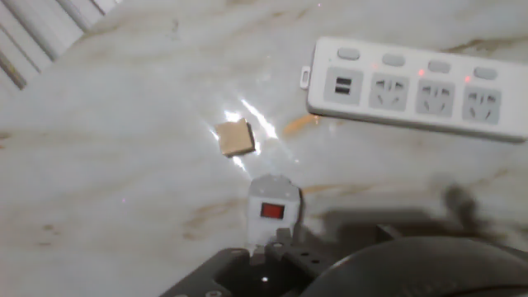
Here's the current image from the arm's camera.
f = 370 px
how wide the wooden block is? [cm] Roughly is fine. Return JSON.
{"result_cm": 3}
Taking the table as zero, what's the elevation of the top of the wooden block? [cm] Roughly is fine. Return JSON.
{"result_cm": 3}
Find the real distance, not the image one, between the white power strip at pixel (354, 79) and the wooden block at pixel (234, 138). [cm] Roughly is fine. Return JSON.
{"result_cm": 12}
